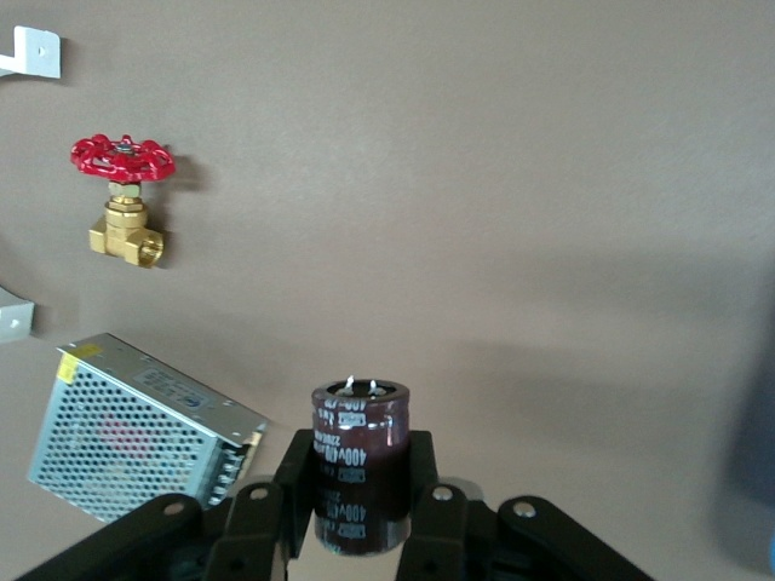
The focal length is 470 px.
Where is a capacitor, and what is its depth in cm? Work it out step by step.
Location: (361, 466)
Opposite edges: (360, 379), (360, 554)
Apparent size = 554 - 379 = 175 px
Actual size ≈ 5.0 cm
Depth = focal length × actual size / apparent size = 470 × 5.0 / 175 = 13.4 cm
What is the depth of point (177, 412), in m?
0.278
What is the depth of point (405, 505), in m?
0.138
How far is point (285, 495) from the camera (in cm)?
12.2
